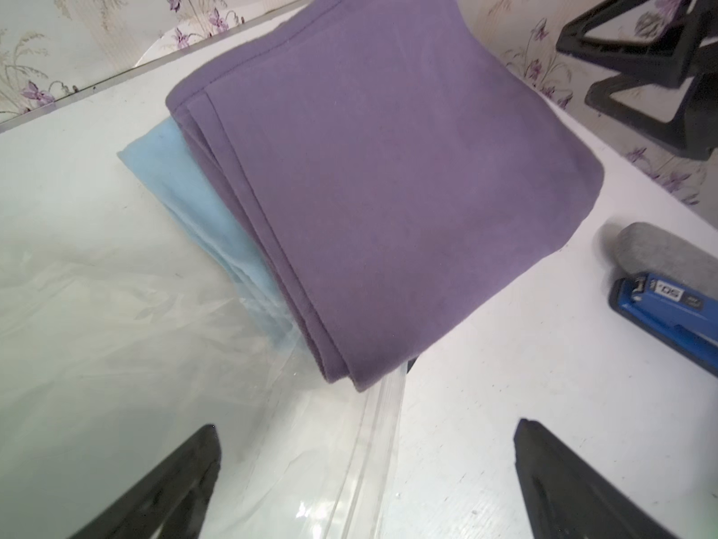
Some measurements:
lateral move to align with the blue stapler at (693,321) (inches; count right as positive) ... 11
approach-axis distance from the jaw tips to the blue stapler at (693,321) (inches) ... 6
